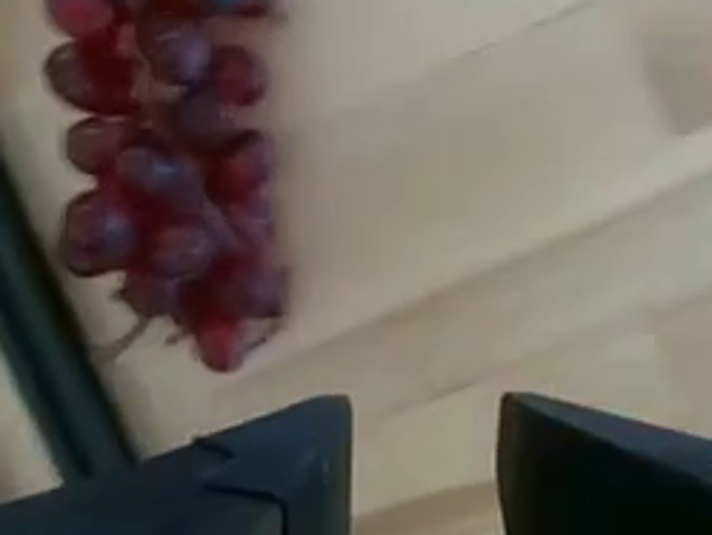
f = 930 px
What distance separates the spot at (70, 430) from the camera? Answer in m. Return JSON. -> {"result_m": 0.280}
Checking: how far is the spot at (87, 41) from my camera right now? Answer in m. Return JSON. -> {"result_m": 0.243}
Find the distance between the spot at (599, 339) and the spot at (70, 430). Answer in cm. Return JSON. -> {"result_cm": 16.2}
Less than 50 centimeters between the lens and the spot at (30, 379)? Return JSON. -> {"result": true}
